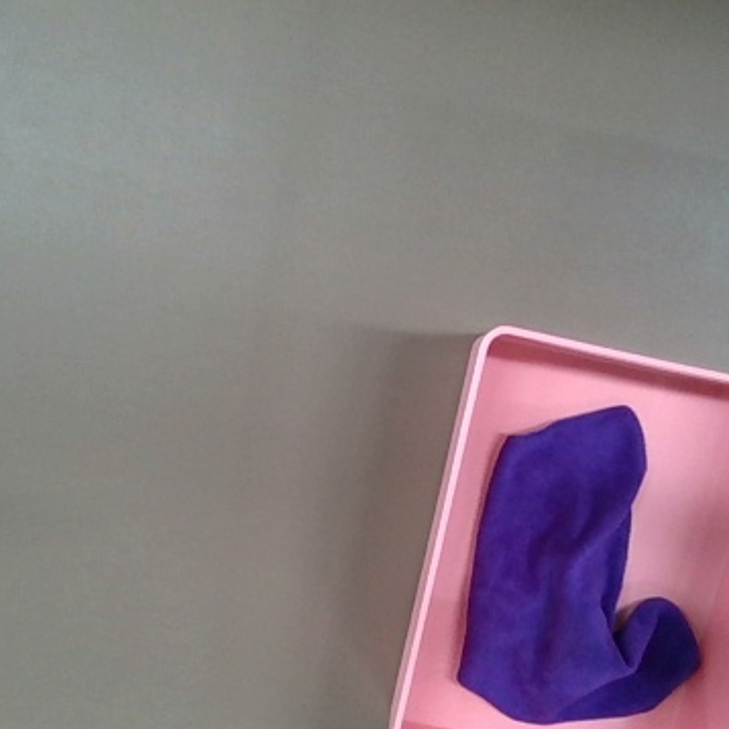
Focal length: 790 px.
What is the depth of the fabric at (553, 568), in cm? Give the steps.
Physical size: about 22.1 cm
Edge pixels: (520, 437), (592, 717)
Size in pixels = sqrt((592 - 520)^2 + (717 - 437)^2) = 289 px
Depth = focal length * physical size / size in pixels = 790 * 22.1 / 289 = 60.4 cm
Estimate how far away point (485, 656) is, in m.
0.58
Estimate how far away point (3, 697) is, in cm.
60.2
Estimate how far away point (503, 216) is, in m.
0.53
